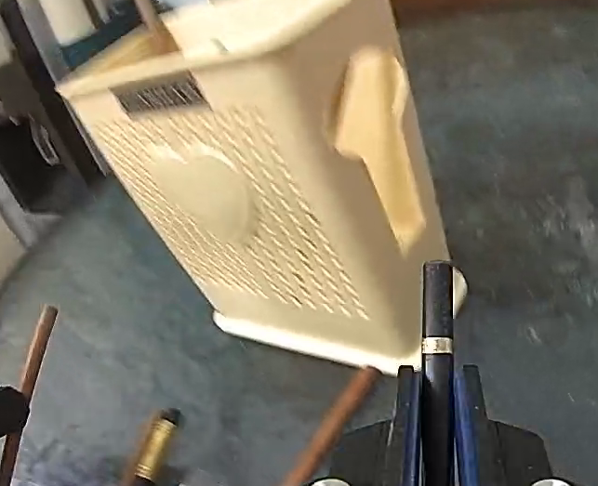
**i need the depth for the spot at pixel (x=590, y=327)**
219 mm

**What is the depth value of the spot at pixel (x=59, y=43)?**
824 mm

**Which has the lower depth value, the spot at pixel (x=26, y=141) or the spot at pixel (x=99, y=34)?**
the spot at pixel (x=99, y=34)

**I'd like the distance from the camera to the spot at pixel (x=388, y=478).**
81 mm

